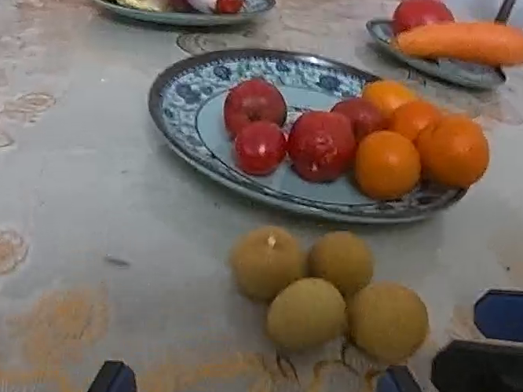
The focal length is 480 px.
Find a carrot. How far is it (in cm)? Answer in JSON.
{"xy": [475, 42], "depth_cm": 37.6}
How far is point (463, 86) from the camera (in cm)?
39.8
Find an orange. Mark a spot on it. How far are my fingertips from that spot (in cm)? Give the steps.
Where the fingertips would meet: at (250, 373), depth ≈ 13.1 cm
Orange: at (388, 163), depth ≈ 20.3 cm
Forward = object depth - fingertip depth = 20.3 - 13.1 = 7.2 cm
Right of the fingertips ≈ 6.1 cm
Down from the fingertips ≈ -7.2 cm
Total distance = √(forward² + right² + down²) = √(7.2² + 6.1² + (-7.2)²) = 11.9 cm
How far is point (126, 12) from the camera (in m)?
0.347
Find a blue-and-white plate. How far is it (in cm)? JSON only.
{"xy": [161, 17], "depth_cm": 34.6}
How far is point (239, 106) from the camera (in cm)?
22.2
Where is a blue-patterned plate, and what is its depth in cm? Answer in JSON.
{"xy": [187, 95], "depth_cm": 25.9}
